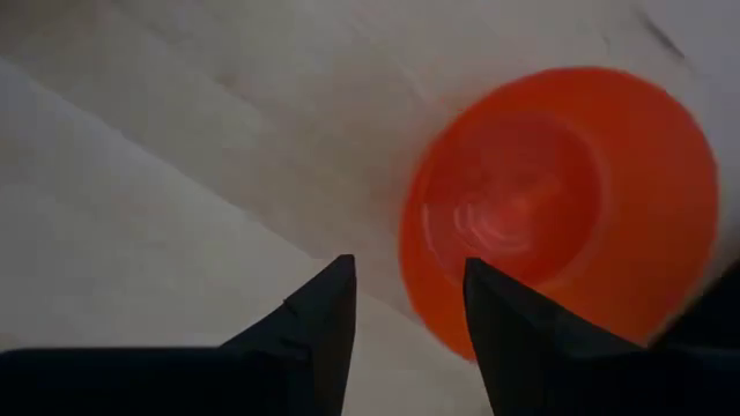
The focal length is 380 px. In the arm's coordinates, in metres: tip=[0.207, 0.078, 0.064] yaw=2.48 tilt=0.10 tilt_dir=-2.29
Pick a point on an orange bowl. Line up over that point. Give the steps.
Orange bowl: at (563, 190)
Going straight down, the gripper lands at: (394, 208)
Offset right in the picture ≈ 0.082 m
Offset up in the picture ≈ 0.010 m
Picture right, in the arm's axes = (cos(yaw), sin(yaw)) = (cos(2.48), sin(2.48)) = (-0.789, 0.614)
Picture up, in the arm's axes = (-sin(yaw), cos(yaw)) = (-0.614, -0.789)
Move = offset right × picture right + offset up × picture up = 0.082 × (-0.789, 0.614) + 0.010 × (-0.614, -0.789) = (-0.071, 0.042) m
Goal = tip + move = (0.207, 0.078) + (-0.071, 0.042) = (0.136, 0.120) m
Distance to move = √((-0.071)² + 0.042²) = 0.082 m
Lined up before moving (within 0.02 m)? 0.082 ≥ 0.02, so no
